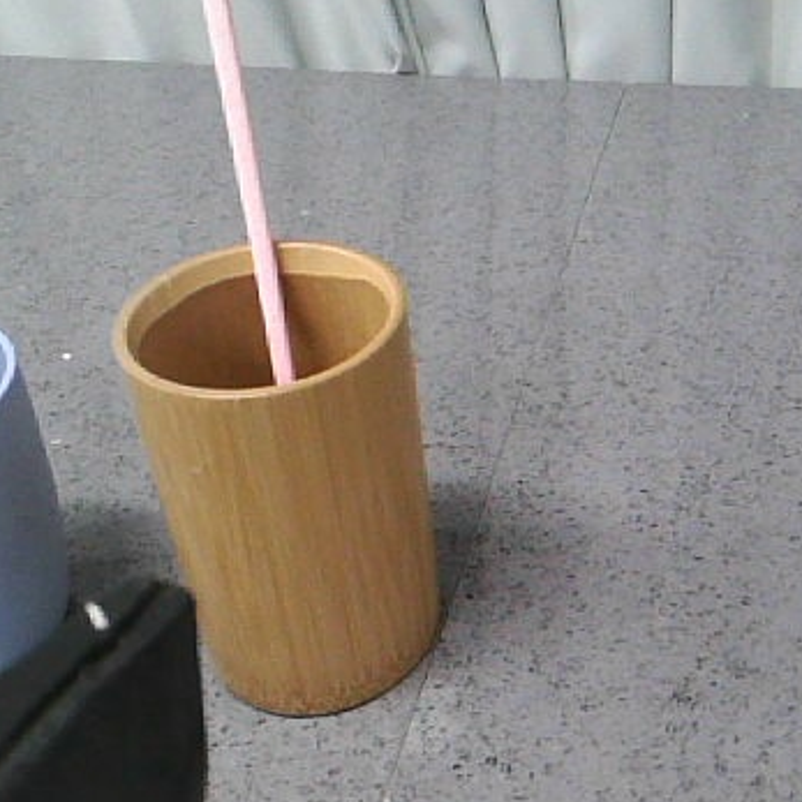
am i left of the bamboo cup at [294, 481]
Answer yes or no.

no

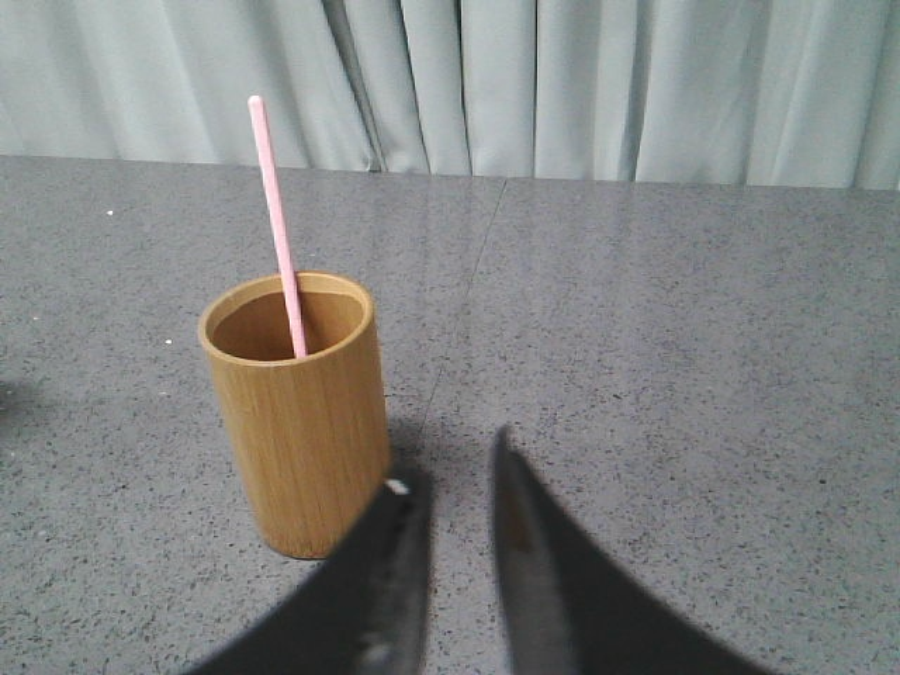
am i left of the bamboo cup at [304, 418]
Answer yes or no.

no

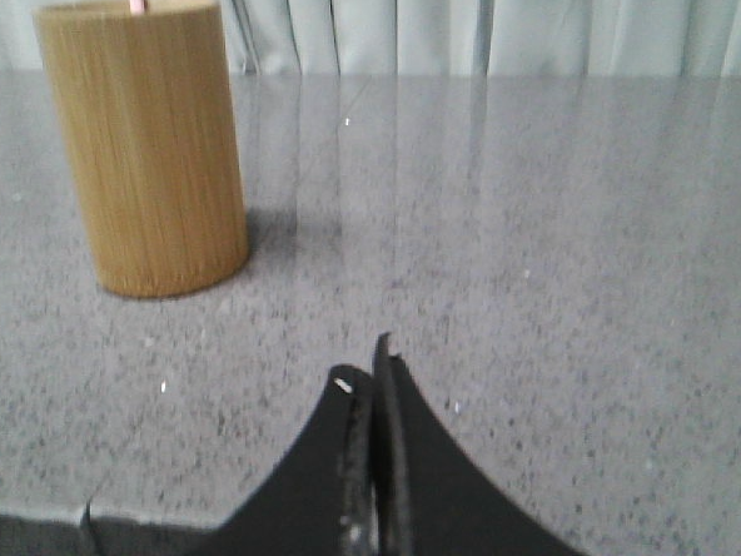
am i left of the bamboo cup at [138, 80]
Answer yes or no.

no

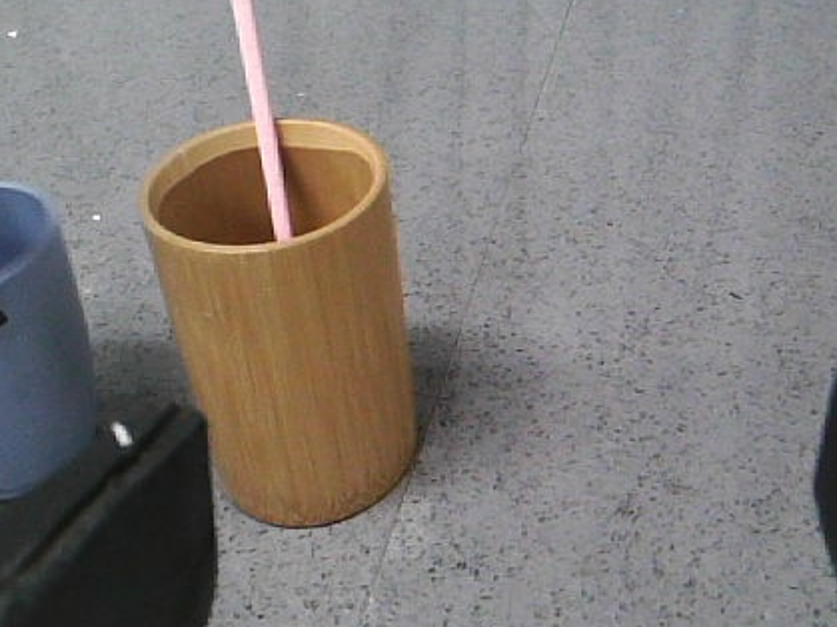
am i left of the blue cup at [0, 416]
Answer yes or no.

no

